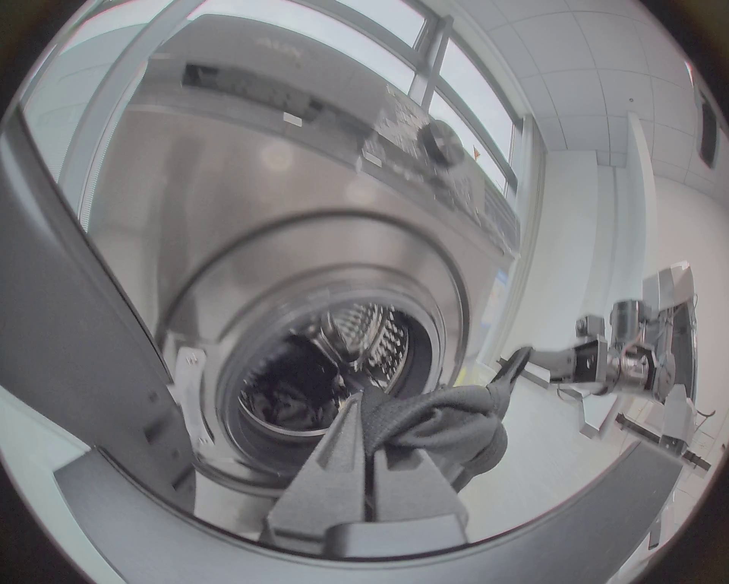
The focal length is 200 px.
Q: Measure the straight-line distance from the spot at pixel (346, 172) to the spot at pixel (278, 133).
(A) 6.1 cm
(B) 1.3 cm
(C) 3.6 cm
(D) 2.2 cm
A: (A)
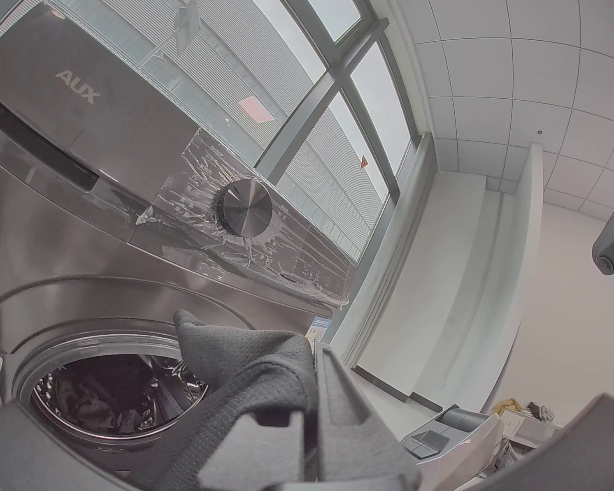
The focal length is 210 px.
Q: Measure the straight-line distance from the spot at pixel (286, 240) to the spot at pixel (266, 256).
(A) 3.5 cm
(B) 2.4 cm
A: (A)
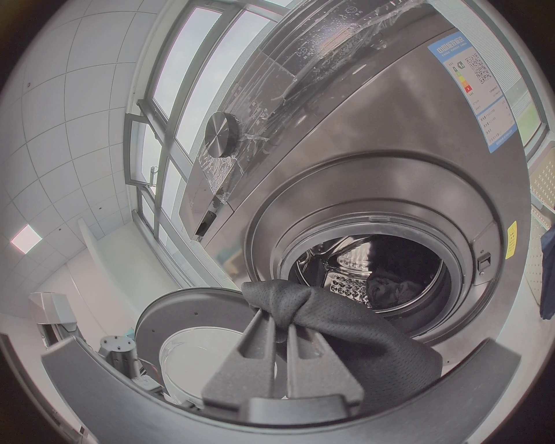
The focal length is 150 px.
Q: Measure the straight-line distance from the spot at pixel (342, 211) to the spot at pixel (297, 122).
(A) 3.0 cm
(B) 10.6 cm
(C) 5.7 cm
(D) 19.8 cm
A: (B)
